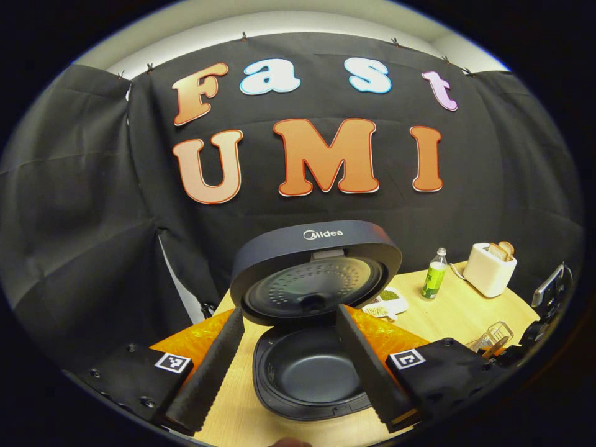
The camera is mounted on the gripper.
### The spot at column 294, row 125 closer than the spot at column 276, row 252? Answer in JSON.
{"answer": false}

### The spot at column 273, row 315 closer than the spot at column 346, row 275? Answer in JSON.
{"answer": false}

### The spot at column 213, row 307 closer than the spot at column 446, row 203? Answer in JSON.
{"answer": false}

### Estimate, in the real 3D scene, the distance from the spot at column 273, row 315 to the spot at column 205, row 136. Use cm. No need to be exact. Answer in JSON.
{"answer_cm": 74}

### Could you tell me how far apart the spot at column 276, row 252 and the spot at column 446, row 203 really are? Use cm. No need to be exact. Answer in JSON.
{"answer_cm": 80}

